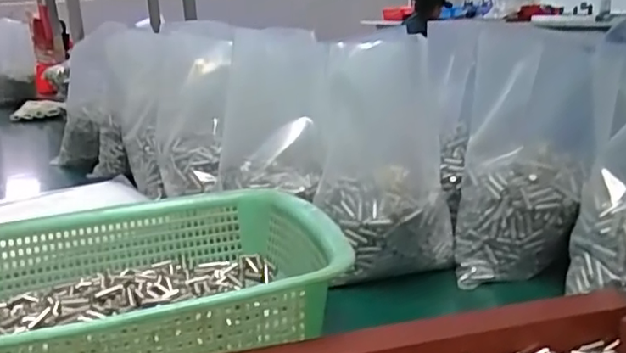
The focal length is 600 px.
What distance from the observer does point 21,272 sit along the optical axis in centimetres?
50.8

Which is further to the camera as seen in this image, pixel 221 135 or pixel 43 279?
pixel 221 135

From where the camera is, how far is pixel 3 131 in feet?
4.618

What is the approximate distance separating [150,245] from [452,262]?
281mm

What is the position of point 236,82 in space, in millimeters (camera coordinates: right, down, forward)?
(-87, -107, 681)

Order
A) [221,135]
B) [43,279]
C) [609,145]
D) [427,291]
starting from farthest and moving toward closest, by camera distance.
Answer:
[221,135]
[427,291]
[43,279]
[609,145]

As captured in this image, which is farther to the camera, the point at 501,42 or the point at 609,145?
the point at 501,42

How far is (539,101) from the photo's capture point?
1.644 ft

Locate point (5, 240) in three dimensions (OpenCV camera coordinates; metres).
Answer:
(-0.255, 0.053, 0.497)

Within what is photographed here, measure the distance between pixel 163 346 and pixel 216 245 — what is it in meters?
0.209

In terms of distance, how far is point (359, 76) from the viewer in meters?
0.545

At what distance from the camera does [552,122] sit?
0.517 m

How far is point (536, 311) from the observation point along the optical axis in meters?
0.411

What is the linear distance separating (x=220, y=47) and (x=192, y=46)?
73mm

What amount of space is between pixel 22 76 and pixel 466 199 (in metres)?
1.439

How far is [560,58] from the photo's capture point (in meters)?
0.483

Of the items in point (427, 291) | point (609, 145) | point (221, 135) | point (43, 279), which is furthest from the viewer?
point (221, 135)

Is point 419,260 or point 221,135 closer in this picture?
point 419,260

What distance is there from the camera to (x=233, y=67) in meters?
0.669

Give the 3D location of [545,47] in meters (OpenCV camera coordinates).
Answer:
(0.186, -0.104, 0.479)

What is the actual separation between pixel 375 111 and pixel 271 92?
0.160m

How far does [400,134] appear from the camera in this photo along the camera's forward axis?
60.5 cm

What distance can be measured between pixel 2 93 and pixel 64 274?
1.272 m
